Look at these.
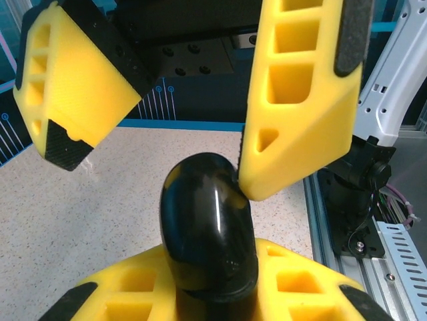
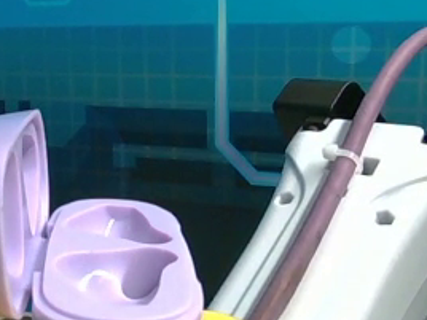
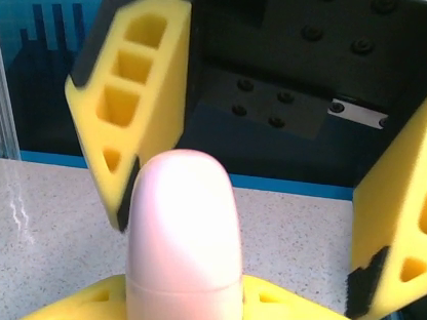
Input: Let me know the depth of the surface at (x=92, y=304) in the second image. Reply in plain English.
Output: 6.6 cm from the camera.
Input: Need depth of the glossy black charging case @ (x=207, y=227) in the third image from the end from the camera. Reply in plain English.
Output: Around 5.4 cm.
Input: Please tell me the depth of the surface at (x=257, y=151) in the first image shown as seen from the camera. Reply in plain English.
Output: Maybe 6.3 cm.
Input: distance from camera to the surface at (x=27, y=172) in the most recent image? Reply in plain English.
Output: 74.0 cm, roughly.
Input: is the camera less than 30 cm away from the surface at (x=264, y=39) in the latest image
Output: yes
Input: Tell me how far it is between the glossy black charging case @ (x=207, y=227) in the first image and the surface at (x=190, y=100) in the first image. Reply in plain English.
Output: Approximately 71.5 cm.
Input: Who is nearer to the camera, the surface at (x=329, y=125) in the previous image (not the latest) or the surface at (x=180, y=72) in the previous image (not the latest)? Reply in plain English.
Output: The surface at (x=329, y=125) in the previous image (not the latest) is in front.
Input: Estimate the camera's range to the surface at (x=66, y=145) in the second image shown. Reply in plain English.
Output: The camera is 88.0 cm from the surface at (x=66, y=145) in the second image shown.
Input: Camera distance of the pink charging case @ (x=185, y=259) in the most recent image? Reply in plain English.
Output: Roughly 6.1 cm.
